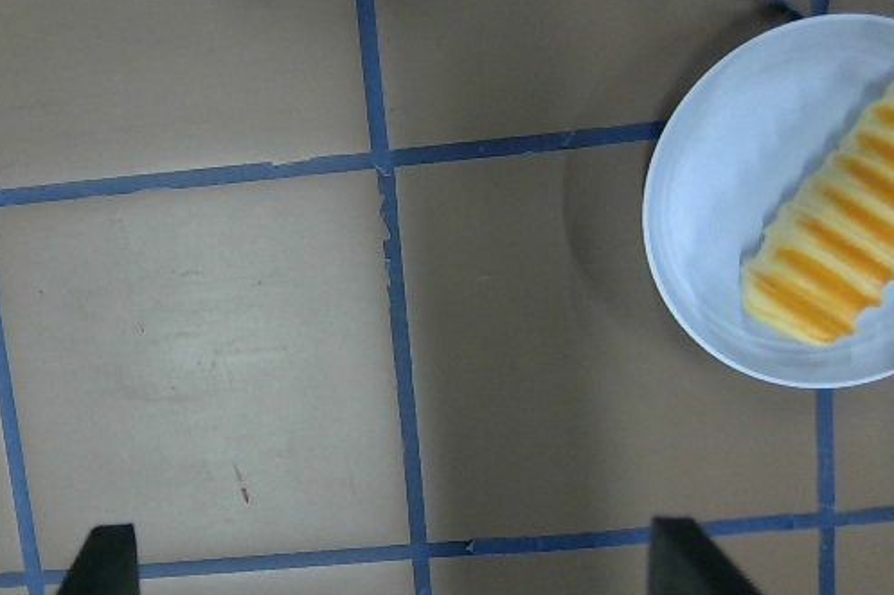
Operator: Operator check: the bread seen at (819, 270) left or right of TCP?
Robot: right
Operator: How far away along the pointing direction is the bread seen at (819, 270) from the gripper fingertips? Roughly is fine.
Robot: about 27 centimeters
